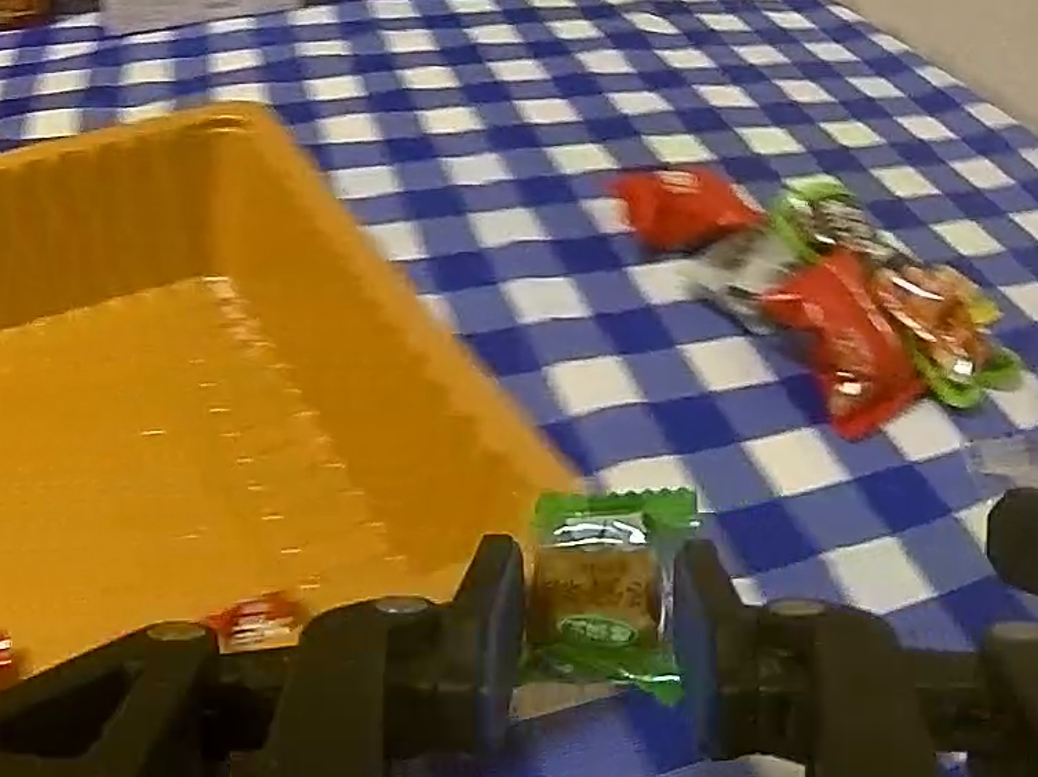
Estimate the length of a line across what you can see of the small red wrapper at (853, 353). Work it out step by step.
Physical size ≈ 6.5 cm
Endpoints: (802, 268), (891, 416)
Apparent size = √((891 − 802)² + (416 − 268)²) = 173 px
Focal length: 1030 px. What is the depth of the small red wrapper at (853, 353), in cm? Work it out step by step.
Depth = focal length × physical size ÷ apparent size = 1030 × 6.5 ÷ 173 = 38.7 cm
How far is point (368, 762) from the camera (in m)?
0.07
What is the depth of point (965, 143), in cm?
58.0
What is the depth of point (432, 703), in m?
0.09
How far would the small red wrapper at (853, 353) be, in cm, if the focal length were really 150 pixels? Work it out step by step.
Depth = focal length × physical size ÷ apparent size = 150 × 6.5 ÷ 173 = 5.6 cm
